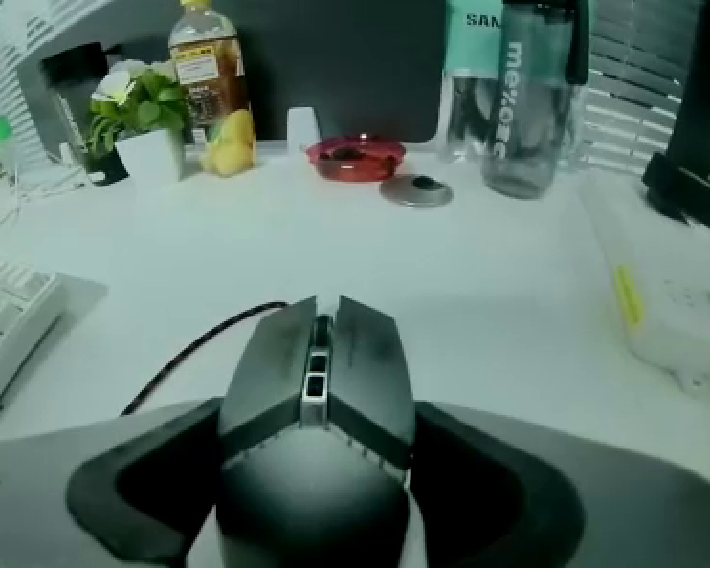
Question: Point (x=278, y=220) is less than 11cm from camera, true?
Answer: No.

Question: How much distance separates the camera from the dark grey wired mouse? No need to be exact.
Answer: About 8cm.

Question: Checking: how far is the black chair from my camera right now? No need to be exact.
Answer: I'd need a view that shows the black chair, and this one doesn't.

